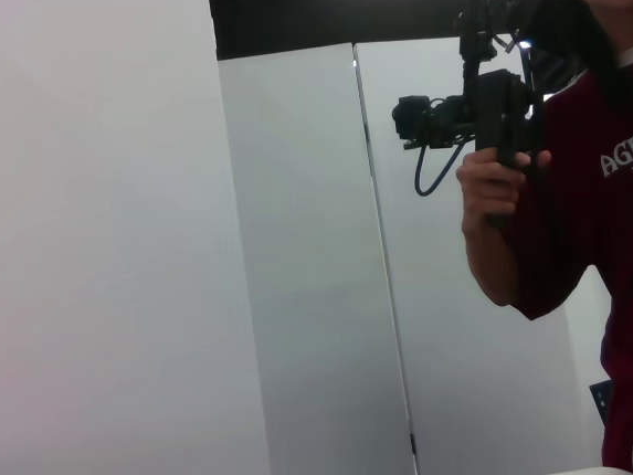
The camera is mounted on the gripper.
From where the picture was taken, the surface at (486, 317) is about one hundred forty-eight centimetres away.
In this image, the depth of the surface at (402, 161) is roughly one hundred fifty centimetres.
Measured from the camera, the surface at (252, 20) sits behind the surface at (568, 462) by three hundred twelve centimetres.
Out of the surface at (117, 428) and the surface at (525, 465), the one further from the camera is the surface at (525, 465).
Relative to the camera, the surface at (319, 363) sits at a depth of one hundred forty centimetres.
